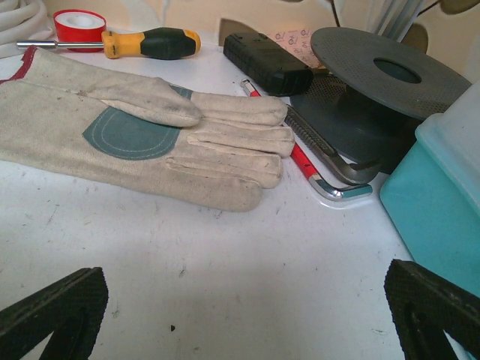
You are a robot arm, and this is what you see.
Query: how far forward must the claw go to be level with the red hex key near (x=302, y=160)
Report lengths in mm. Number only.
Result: 169
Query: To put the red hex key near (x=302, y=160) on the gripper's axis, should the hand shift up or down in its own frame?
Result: down
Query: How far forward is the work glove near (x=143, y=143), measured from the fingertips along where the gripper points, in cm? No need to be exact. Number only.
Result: 14
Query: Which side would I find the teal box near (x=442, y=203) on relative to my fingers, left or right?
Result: right
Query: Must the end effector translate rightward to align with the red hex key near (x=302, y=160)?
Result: Yep.
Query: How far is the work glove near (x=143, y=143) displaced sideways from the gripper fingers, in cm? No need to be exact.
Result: 8 left
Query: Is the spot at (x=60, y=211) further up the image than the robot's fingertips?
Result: Yep.
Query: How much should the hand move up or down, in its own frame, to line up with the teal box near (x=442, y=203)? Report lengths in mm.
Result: 31 down
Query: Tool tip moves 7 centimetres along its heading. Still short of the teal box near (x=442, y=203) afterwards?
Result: Yep.
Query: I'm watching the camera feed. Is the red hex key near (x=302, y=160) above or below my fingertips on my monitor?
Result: Above.
